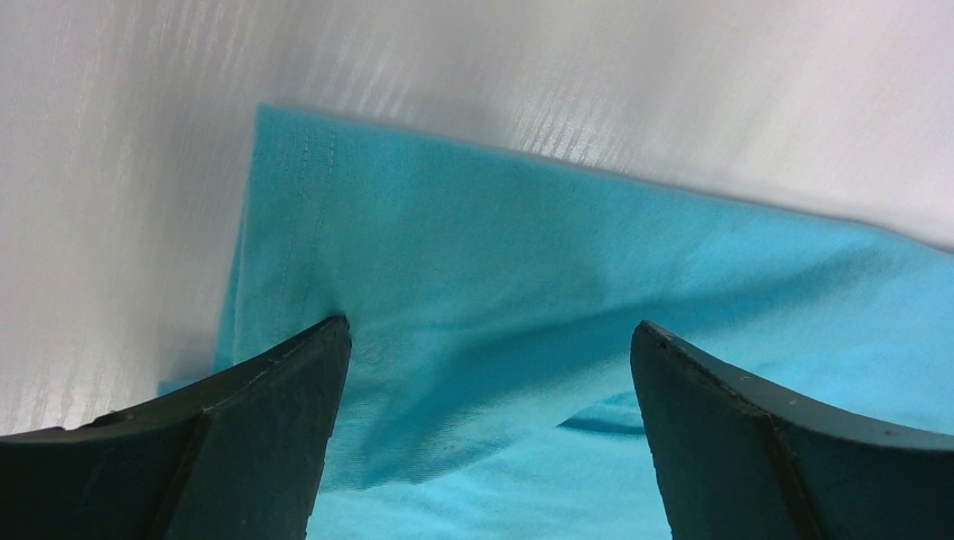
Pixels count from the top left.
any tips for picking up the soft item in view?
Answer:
pinch an edge, lift gently
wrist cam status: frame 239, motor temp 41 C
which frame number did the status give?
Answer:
frame 239
Determine whether the hem @ (304, 191) is within 0.04 meters of the end-effector fingertips. Write 1 for yes and 0 for no.
Answer:
0
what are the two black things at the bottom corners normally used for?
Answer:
gripping and holding objects
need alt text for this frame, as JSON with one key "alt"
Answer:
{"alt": "Two black gripper fingers over a folded teal cloth on a pale surface"}
